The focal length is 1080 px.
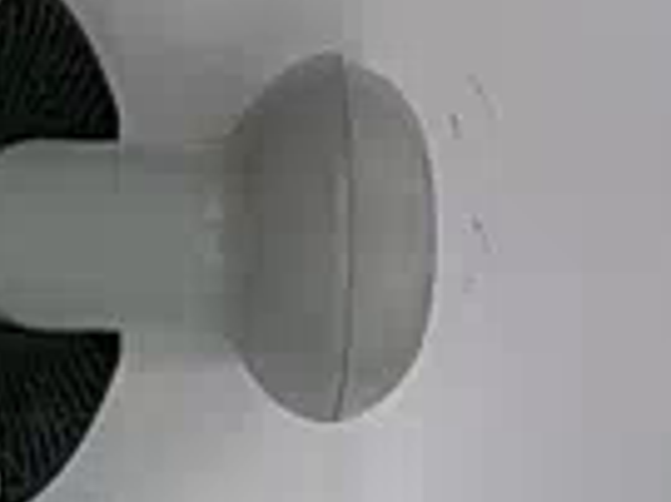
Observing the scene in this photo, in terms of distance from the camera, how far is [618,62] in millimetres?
329

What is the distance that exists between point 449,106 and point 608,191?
0.230 feet

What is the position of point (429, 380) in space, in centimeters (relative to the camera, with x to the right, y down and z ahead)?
(2.6, 3.4, 28.8)

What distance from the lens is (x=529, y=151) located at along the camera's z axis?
307 millimetres

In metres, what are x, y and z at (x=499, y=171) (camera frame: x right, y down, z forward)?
(0.046, -0.022, 0.300)

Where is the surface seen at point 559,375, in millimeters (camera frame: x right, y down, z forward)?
(67, 37, 318)

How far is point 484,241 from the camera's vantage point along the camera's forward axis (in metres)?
0.30

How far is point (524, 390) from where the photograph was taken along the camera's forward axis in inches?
12.17

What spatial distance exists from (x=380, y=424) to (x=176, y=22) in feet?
0.37

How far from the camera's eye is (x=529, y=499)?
1.026 feet

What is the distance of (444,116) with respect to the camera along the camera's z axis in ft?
0.94

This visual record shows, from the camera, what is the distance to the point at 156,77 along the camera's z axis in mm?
238

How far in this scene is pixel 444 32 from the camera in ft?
0.94

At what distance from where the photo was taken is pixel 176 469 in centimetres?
24.5

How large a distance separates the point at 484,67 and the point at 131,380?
12.8 cm

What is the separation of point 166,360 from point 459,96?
0.11 metres
